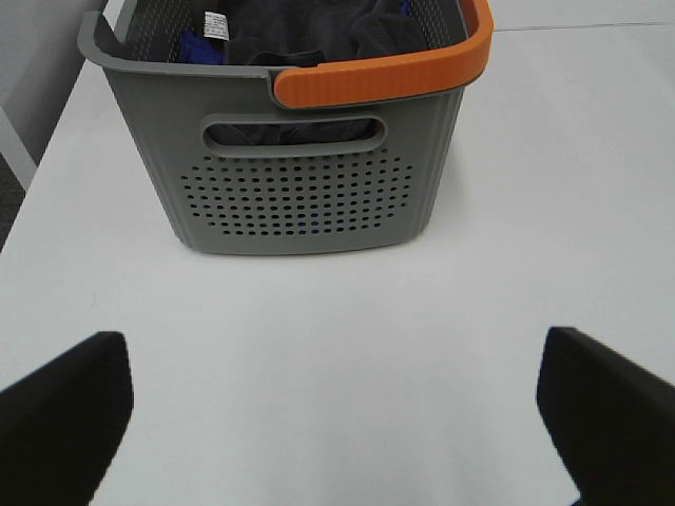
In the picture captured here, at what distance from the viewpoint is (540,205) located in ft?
1.601

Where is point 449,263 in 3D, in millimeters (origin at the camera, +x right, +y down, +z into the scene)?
(97, 28, 444)

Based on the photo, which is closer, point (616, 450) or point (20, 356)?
point (616, 450)

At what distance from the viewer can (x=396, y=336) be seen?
39.7 centimetres

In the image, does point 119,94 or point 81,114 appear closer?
point 119,94

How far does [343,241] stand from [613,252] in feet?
0.764

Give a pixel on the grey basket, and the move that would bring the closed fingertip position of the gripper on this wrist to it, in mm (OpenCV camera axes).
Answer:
(306,179), offset (-21, -68, 250)

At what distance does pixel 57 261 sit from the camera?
0.447m

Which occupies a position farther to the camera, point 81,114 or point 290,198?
point 81,114

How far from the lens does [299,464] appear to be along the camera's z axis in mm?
338

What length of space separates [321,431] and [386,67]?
0.780 ft

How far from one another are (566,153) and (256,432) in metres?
0.405

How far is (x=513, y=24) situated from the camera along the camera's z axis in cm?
71.4

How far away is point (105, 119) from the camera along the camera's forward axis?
57.6 cm

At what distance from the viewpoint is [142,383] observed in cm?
37.5

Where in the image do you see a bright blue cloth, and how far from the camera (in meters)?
[192,46], 0.539 meters

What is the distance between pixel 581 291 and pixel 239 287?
0.278 metres

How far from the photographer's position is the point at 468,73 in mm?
319

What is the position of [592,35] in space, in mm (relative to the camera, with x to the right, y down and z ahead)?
(337, -256, 690)

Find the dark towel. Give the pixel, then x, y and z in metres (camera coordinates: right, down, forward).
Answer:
[300, 30], at (-0.040, -0.226, 0.590)
